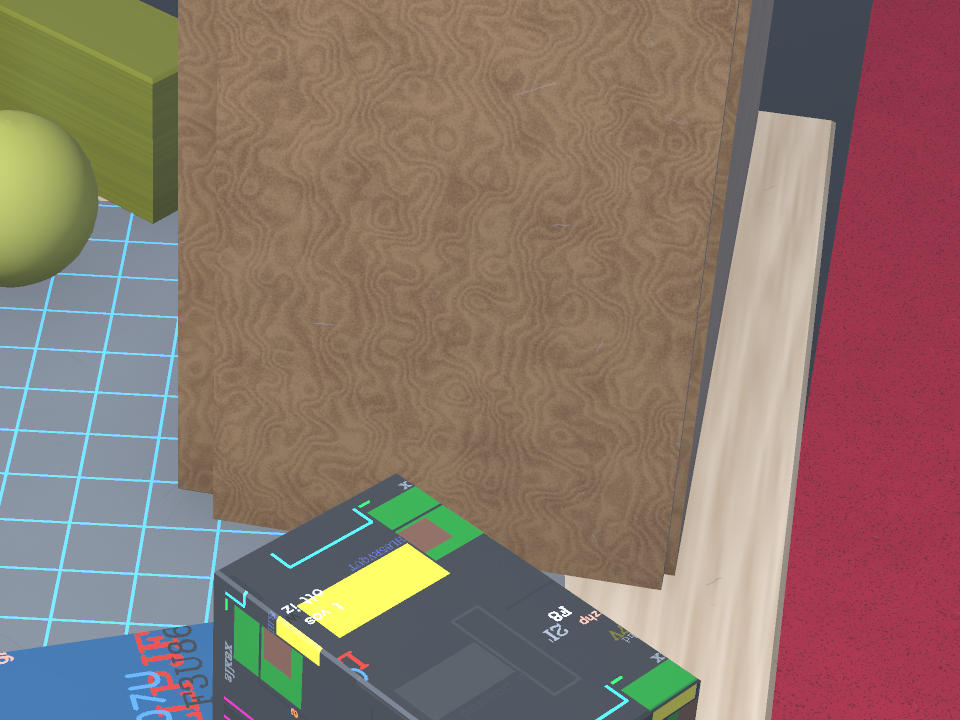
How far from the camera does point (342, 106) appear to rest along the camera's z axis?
2.717 feet

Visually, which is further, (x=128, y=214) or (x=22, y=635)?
(x=128, y=214)

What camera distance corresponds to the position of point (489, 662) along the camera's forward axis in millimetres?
633

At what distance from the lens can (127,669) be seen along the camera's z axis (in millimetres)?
850

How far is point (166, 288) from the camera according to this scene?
1.037 m

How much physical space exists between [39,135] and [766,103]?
40.5cm

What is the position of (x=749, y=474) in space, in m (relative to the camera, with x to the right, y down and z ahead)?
(0.094, 0.040, 0.967)

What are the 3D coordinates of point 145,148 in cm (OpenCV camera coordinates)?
(-12.7, -8.0, 105.3)

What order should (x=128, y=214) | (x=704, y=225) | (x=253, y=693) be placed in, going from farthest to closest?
(x=128, y=214) > (x=704, y=225) > (x=253, y=693)

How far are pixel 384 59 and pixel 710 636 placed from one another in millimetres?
220

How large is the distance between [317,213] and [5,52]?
0.913 ft

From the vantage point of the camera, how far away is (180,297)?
2.919 feet

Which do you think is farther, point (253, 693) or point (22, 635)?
point (22, 635)

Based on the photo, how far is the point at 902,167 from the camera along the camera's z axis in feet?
9.829

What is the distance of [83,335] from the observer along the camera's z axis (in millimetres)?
1009

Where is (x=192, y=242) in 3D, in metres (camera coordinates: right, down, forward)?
(-0.091, -0.037, 0.877)

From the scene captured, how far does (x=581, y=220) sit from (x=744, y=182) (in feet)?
0.879

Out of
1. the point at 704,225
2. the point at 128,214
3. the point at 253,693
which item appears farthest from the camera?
the point at 128,214

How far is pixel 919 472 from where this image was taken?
8.366 feet

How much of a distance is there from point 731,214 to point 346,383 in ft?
0.505

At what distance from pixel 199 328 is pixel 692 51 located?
0.646ft

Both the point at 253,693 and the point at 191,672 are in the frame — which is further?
the point at 191,672

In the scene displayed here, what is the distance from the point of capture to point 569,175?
828 millimetres
